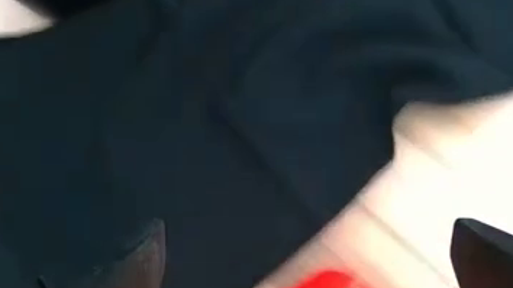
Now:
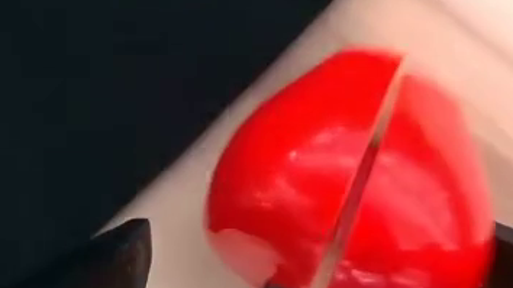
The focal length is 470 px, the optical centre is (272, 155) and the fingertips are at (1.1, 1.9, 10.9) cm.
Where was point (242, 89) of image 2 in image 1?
[262, 277]
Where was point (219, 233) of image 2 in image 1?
out of view
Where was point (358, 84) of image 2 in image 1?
out of view
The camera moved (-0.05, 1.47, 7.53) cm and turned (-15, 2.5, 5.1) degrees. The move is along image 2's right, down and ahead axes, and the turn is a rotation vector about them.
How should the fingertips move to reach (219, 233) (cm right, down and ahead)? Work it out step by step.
Same point in image 1: out of view, so can't triangulate
Estimated depth: about 9.4 cm
Right of the camera = (x - centre x) * depth / focal length = (219 - 272) * 9.4 / 470 = -1.1 cm
Down from the camera = (y - centre y) * depth / focal length = (233 - 155) * 9.4 / 470 = 1.6 cm
Offset = (right, down, depth) - fingertips = (-1.1, 1.6, 9.4) - (1.1, 1.9, 10.9) = (-2.2, -0.3, -1.5) cm
Would the fingertips close on that exact spot? maybe
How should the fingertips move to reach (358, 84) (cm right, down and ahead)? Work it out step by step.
Same point in image 1: out of view, so can't triangulate
Estimated depth: about 9.1 cm
Right of the camera = (x - centre x) * depth / focal length = (358 - 272) * 9.1 / 470 = 1.7 cm
Down from the camera = (y - centre y) * depth / focal length = (84 - 155) * 9.1 / 470 = -1.4 cm
Offset = (right, down, depth) - fingertips = (1.7, -1.4, 9.1) - (1.1, 1.9, 10.9) = (0.6, -3.3, -1.8) cm
Would the fingertips close on that exact spot? no
